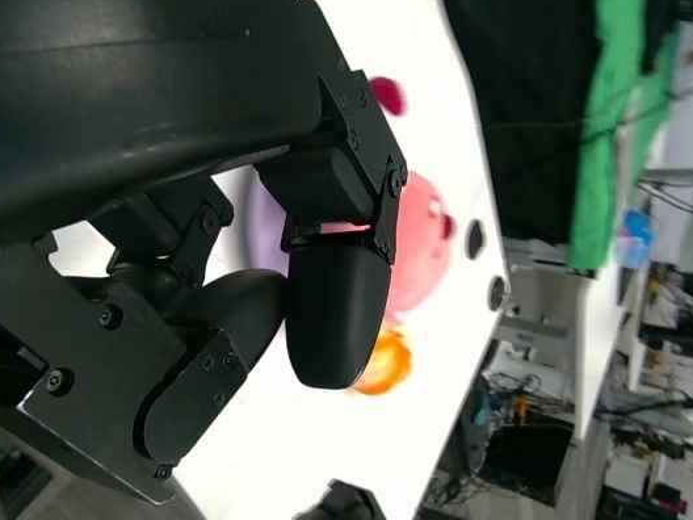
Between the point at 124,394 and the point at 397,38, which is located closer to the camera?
the point at 124,394

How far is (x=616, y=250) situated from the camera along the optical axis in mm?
1349

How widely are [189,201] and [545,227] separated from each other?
1047 mm

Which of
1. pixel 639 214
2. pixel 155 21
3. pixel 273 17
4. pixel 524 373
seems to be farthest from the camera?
pixel 524 373

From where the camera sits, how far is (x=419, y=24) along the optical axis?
1.789ft

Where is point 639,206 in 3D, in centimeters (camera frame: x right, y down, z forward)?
(84.7, -15.4, 152.4)

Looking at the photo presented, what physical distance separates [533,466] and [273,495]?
102.48 inches

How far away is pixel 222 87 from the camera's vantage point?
72 millimetres

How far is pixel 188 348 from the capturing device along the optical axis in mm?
103

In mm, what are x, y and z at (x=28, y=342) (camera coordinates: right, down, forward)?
(-47, 12, 75)

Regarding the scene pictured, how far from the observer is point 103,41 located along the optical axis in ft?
0.179

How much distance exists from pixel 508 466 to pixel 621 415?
618 mm

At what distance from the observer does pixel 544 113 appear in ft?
2.997

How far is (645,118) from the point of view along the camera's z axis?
1177 millimetres

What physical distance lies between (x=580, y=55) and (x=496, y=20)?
0.143m

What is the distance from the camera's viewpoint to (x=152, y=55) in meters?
0.061

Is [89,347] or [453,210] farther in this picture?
[453,210]

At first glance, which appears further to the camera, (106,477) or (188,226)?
(188,226)

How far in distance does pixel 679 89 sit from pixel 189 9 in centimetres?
173.3

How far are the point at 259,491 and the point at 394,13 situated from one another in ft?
1.490

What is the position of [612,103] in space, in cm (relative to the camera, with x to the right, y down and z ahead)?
(45.4, -26.9, 90.2)

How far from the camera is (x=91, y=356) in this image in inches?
3.33

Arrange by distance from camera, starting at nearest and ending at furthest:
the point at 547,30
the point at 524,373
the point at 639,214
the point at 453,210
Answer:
the point at 453,210 → the point at 547,30 → the point at 639,214 → the point at 524,373
